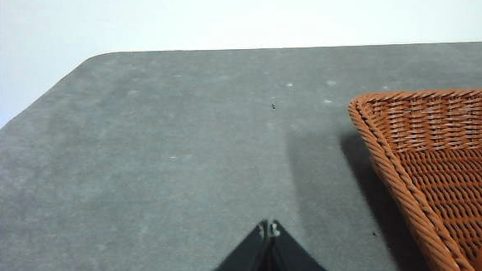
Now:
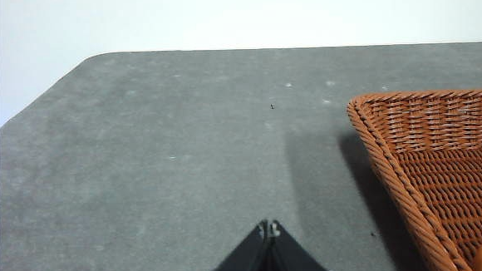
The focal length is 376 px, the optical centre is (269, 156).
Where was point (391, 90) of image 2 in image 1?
[391, 89]
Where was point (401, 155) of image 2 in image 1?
[403, 154]
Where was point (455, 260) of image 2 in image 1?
[457, 259]
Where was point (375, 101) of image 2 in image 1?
[376, 101]
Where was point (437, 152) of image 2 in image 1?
[438, 152]
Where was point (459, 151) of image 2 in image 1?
[461, 151]
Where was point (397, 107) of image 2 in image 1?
[398, 107]
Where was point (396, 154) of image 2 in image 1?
[398, 153]
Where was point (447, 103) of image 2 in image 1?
[448, 103]
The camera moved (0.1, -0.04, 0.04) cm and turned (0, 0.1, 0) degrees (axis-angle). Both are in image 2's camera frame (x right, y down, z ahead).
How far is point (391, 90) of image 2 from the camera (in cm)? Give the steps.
Match in image 1: (391, 89)
Lens distortion: small
With the camera's turn undone = (391, 89) rotated by (0, -0.1, 0) degrees = (390, 89)
Shift in x = 390 − 391 = -1 px, too small to triangulate
Depth by eye ≈ 55.3 cm
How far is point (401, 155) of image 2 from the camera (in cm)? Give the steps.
Match in image 1: (403, 154)
Lens distortion: small
With the camera's turn undone = (403, 154) rotated by (0, -0.1, 0) degrees = (402, 154)
Shift in x = 402 − 401 = 1 px, too small to triangulate
Depth by eye ≈ 38.4 cm
